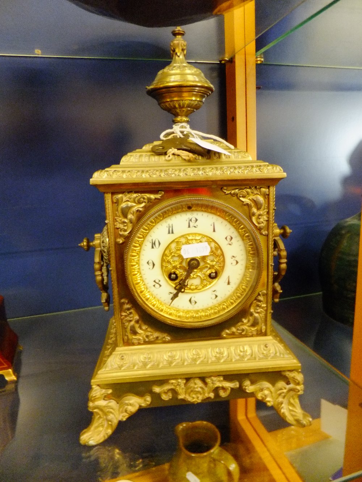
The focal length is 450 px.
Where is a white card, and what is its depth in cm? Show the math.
Location: (209, 145)
Endpoints: (189, 137), (230, 154)
Size in pixels = √((230 - 189)² + (154 - 137)²) = 44 px
Actual size ≈ 4.1 cm
Depth = focal length · actual size / size in pixels = 450 · 4.1 / 44 = 41.9 cm
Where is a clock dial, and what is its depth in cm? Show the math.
Location: (193, 262)
Endpoints: (127, 279), (259, 244)
Size in pixels = √((259 - 127)² + (279 - 244)²) = 137 px
Actual size ≈ 13.1 cm
Depth = focal length · actual size / size in pixels = 450 · 13.1 / 137 = 43.0 cm
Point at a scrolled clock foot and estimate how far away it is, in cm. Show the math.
Location: (108, 413)
Endpoints: (79, 438), (148, 395)
Size in pixels = √((148 - 79)² + (438 - 395)²) = 81 px
Actual size ≈ 7.9 cm
Depth = focal length · actual size / size in pixels = 450 · 7.9 / 81 = 43.9 cm
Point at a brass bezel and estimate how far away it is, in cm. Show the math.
Location: (213, 310)
Endpoints: (127, 281), (261, 247)
Size in pixels = √((261 - 127)² + (281 - 247)²) = 138 px
Actual size ≈ 13.4 cm
Depth = focal length · actual size / size in pixels = 450 · 13.4 / 138 = 43.7 cm
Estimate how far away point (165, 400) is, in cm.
44.5
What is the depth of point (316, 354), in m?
0.560
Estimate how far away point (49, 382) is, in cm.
52.1
